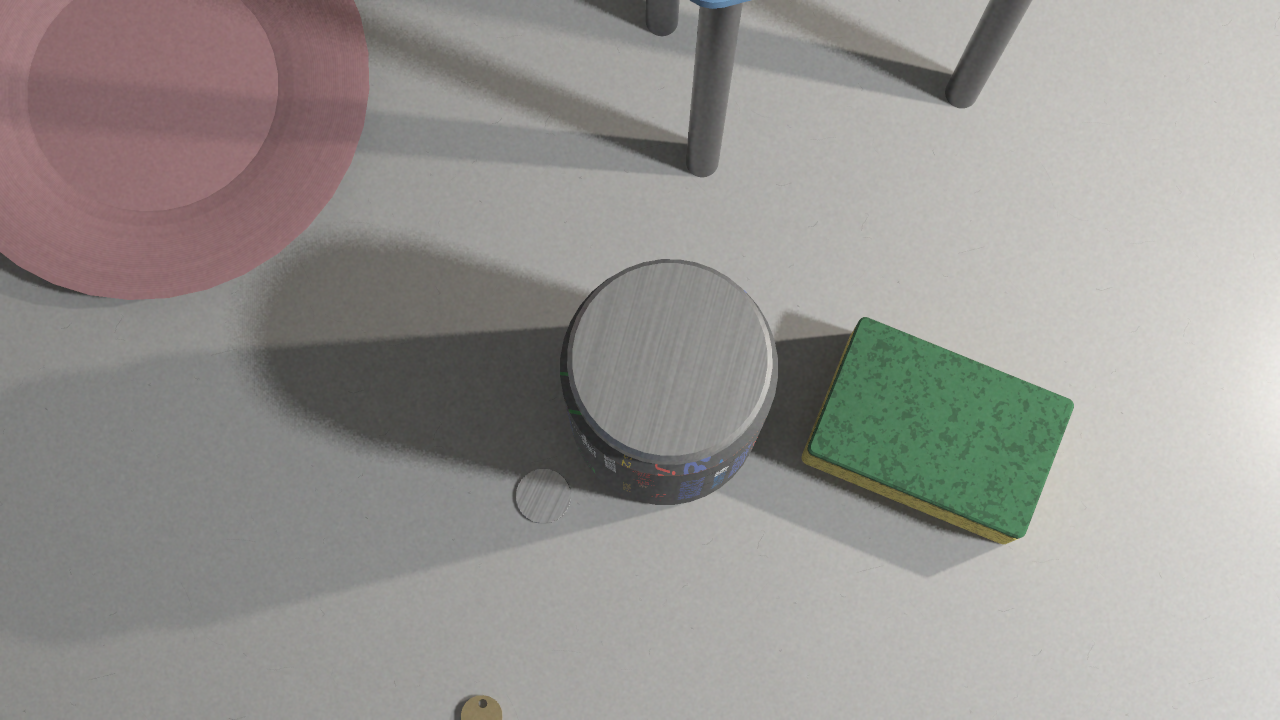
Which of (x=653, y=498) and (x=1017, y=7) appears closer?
(x=1017, y=7)

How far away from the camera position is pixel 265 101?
93.4 cm

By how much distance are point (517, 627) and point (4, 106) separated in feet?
1.10

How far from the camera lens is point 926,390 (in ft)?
2.88

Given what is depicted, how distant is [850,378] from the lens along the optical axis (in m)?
0.88

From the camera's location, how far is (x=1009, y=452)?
872 millimetres

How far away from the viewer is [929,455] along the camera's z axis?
872 mm

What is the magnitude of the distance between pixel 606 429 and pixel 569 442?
0.15 meters

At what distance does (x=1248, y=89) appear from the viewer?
3.084ft

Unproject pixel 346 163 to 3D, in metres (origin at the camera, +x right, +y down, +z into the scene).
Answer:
(-0.133, -0.089, 0.918)

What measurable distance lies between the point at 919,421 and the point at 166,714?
355mm

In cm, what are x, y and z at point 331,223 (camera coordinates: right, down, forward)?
(-14.2, -6.3, 92.9)

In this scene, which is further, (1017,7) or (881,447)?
(881,447)

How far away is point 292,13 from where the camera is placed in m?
0.94

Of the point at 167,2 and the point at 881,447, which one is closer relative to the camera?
the point at 881,447

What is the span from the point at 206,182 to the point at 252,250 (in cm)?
4.3

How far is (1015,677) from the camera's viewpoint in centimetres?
89.5

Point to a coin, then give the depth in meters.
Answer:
(543, 496), 0.906 meters
